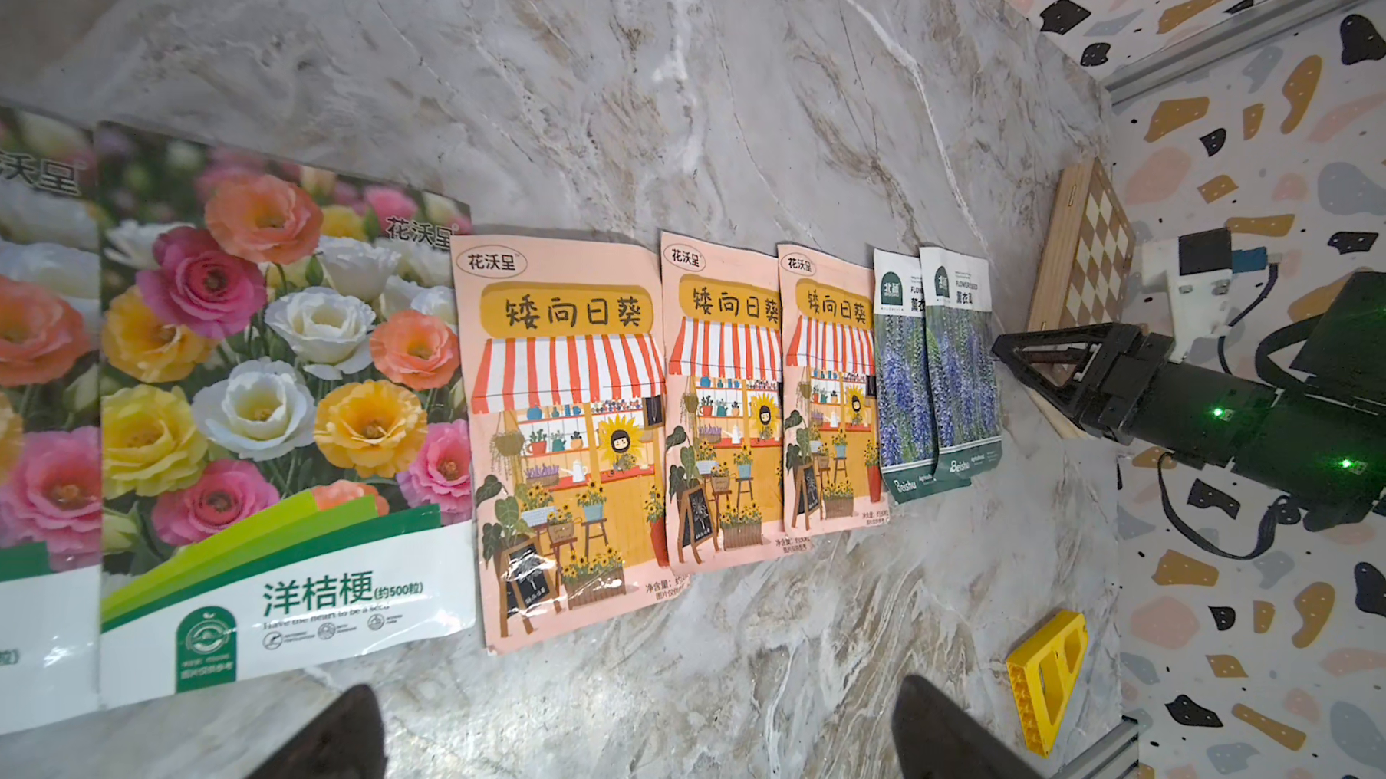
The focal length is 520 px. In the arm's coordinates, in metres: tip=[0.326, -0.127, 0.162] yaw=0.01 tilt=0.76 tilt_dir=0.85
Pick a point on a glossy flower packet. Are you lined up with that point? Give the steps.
Glossy flower packet: pixel (278, 384)
Going straight down, the gripper lands at: (457, 564)
Error right in the image ≈ -0.064 m
Error up in the image ≈ 0.068 m
Image right, in the arm's axes = (cos(yaw), sin(yaw)) = (cos(0.01), sin(0.01)) = (1.000, 0.010)
Image up, in the arm's axes = (-sin(yaw), cos(yaw)) = (-0.010, 1.000)
Move = error right × image right + error up × image up = -0.064 × (1.000, 0.010) + 0.068 × (-0.010, 1.000) = (-0.065, 0.067) m
New position = tip + move = (0.326, -0.127) + (-0.065, 0.067) = (0.261, -0.060) m
Length of the move = √((-0.065)² + 0.067²) = 0.093 m
Lined up (within 0.02 m)? 0.093 ≥ 0.02, so no
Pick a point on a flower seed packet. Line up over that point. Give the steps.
Flower seed packet: pixel (560, 304)
Going straight down, the gripper lands at: (457, 564)
Error right in the image ≈ 0.042 m
Error up in the image ≈ 0.109 m
Image right, in the arm's axes = (cos(yaw), sin(yaw)) = (cos(0.01), sin(0.01)) = (1.000, 0.010)
Image up, in the arm's axes = (-sin(yaw), cos(yaw)) = (-0.010, 1.000)
Move = error right × image right + error up × image up = 0.042 × (1.000, 0.010) + 0.109 × (-0.010, 1.000) = (0.041, 0.109) m
New position = tip + move = (0.326, -0.127) + (0.041, 0.109) = (0.367, -0.018) m
Length of the move = √(0.041² + 0.109²) = 0.116 m
Lined up to begin with (within 0.02 m)? 0.116 ≥ 0.02, so no
